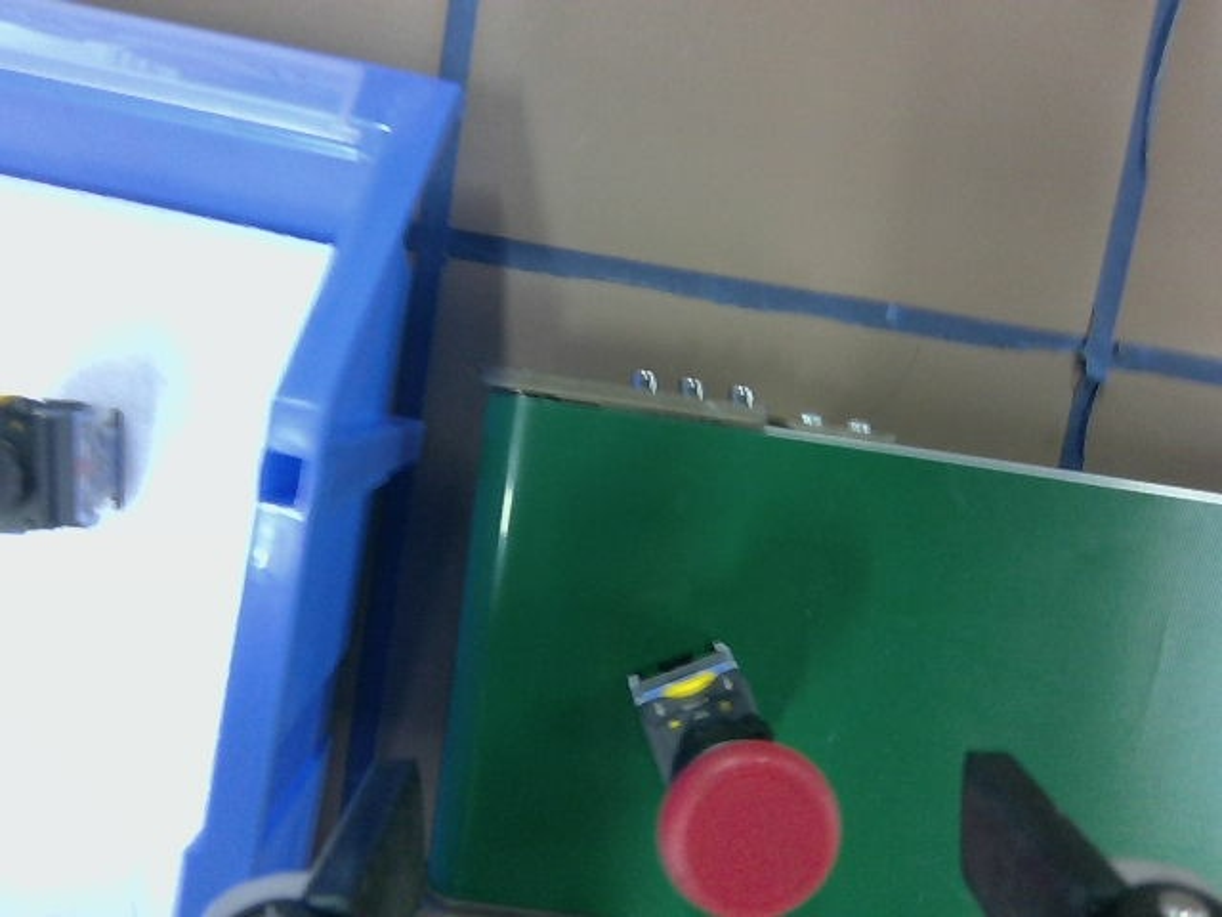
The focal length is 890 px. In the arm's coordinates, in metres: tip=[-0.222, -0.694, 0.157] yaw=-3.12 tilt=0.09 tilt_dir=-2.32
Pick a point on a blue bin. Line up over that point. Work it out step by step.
Blue bin: at (243, 132)
Spot straight below the gripper: (642, 646)
Error right in the image ≈ -0.106 m
Error up in the image ≈ 0.145 m
Image right, in the arm's axes = (cos(yaw), sin(yaw)) = (cos(-3.12), sin(-3.12)) = (-1.000, -0.022)
Image up, in the arm's axes = (-sin(yaw), cos(yaw)) = (0.022, -1.000)
Move = error right × image right + error up × image up = -0.106 × (-1.000, -0.022) + 0.145 × (0.022, -1.000) = (0.109, -0.143) m
New position = tip + move = (-0.222, -0.694) + (0.109, -0.143) = (-0.113, -0.837) m
Length of the move = √(0.109² + (-0.143)²) = 0.180 m
Lined up to begin with (within 0.02 m)? 0.180 ≥ 0.02, so no
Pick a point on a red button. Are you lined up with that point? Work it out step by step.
Red button: at (749, 822)
Spot straight below the gripper: (642, 646)
Error right in the image ≈ 0.018 m
Error up in the image ≈ -0.026 m
Image right, in the arm's axes = (cos(yaw), sin(yaw)) = (cos(-3.12), sin(-3.12)) = (-1.000, -0.022)
Image up, in the arm's axes = (-sin(yaw), cos(yaw)) = (0.022, -1.000)
Move = error right × image right + error up × image up = 0.018 × (-1.000, -0.022) + (-0.026) × (0.022, -1.000) = (-0.019, 0.026) m
New position = tip + move = (-0.222, -0.694) + (-0.019, 0.026) = (-0.241, -0.668) m
Length of the move = √((-0.019)² + 0.026²) = 0.032 m
Lined up (within 0.02 m)? 0.032 ≥ 0.02, so no
